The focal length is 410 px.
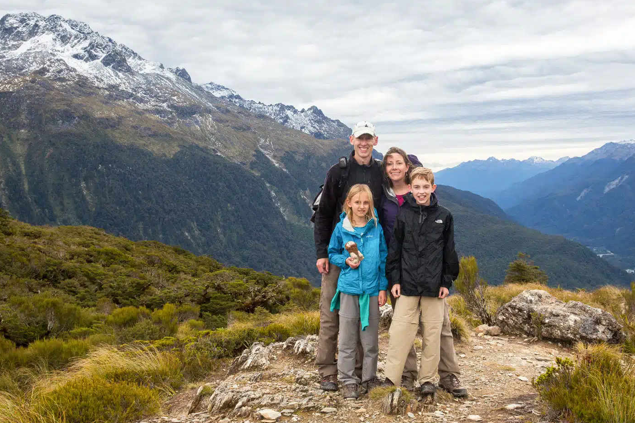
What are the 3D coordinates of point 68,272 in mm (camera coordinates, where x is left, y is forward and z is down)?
(9819, 16252, 2388)

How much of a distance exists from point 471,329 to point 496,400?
13.1 ft

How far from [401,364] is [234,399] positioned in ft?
6.25

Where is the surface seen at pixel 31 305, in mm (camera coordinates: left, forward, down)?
(6836, 9884, 2254)

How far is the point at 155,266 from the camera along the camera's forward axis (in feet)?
74.7

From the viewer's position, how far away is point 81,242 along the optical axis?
23.7m

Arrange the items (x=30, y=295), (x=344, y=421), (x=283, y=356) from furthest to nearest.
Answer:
(x=30, y=295)
(x=283, y=356)
(x=344, y=421)

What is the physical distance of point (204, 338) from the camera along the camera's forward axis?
720cm

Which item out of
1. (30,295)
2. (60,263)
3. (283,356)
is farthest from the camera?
(60,263)

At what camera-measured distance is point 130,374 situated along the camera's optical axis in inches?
221

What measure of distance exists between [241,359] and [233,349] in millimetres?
770

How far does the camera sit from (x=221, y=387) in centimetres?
500

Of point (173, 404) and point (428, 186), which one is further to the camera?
point (173, 404)

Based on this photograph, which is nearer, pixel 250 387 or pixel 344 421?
pixel 344 421

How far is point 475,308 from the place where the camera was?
9.17 meters

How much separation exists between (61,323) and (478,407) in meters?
9.66

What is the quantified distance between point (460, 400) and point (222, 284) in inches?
473

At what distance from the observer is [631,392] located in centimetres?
333

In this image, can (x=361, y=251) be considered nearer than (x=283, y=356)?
Yes

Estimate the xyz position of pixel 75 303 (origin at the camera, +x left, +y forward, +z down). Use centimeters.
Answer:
(719, 1227, 275)

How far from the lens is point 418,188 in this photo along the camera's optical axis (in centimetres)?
435

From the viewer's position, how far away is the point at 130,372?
5.62 m

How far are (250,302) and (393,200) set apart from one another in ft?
30.4
